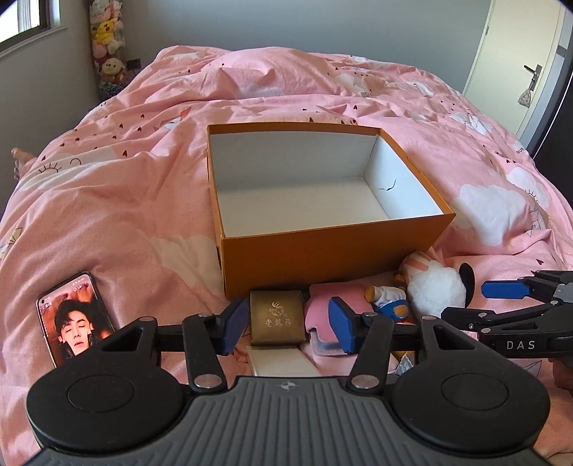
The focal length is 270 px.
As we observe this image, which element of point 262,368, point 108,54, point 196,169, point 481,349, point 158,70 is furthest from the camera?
point 108,54

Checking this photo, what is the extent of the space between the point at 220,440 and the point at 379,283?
0.35m

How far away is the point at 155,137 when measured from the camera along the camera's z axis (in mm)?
481

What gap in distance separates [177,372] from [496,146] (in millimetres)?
1009

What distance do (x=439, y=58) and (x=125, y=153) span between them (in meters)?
2.61

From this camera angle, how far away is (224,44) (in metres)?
1.59

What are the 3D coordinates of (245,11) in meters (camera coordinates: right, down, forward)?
(-0.306, -1.662, 1.403)

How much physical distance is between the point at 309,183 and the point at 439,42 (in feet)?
7.85

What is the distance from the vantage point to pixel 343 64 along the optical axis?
1001 mm

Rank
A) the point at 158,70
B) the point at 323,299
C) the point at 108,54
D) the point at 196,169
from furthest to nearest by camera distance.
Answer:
the point at 108,54
the point at 158,70
the point at 196,169
the point at 323,299

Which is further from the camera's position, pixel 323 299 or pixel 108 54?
pixel 108 54

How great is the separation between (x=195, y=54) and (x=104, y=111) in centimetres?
54.9

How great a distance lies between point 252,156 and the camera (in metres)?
0.41

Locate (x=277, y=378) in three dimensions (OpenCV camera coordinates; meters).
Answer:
(-0.003, 0.036, 0.063)

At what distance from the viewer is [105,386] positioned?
4.9cm

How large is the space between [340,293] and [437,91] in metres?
1.31

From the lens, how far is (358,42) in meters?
1.67

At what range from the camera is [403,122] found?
1.650ft

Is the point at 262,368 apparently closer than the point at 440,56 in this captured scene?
Yes

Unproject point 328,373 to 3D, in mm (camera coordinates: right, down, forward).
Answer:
(40, 130, 236)

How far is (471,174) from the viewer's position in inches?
15.20

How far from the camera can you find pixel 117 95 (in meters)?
0.57
